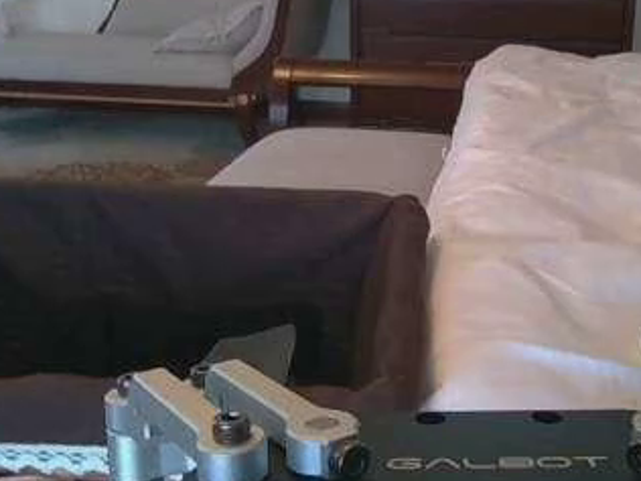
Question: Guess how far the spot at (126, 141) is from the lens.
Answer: Depth: 136.7in.

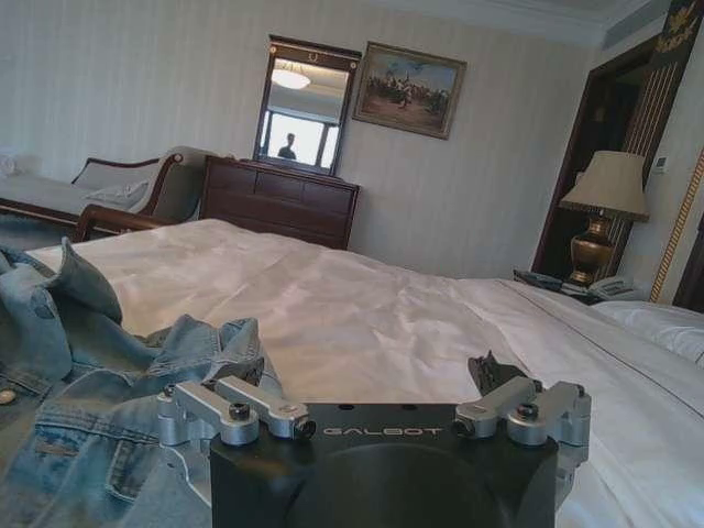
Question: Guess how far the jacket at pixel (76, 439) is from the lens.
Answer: Depth: 14.4in.

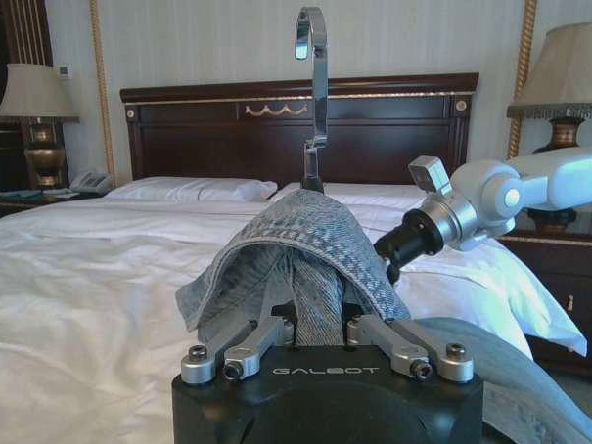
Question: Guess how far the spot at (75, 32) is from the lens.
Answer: Depth: 93.7in.

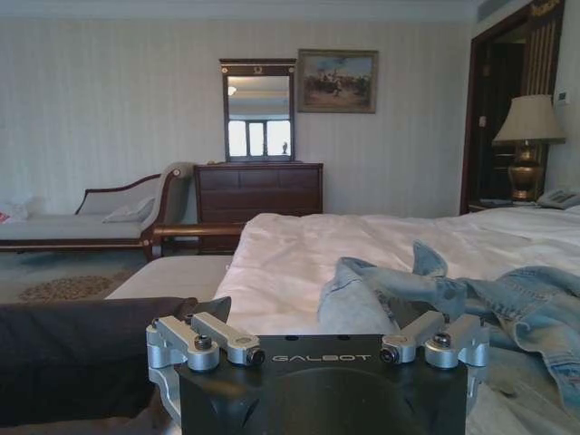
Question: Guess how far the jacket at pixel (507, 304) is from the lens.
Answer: Depth: 22.8in.

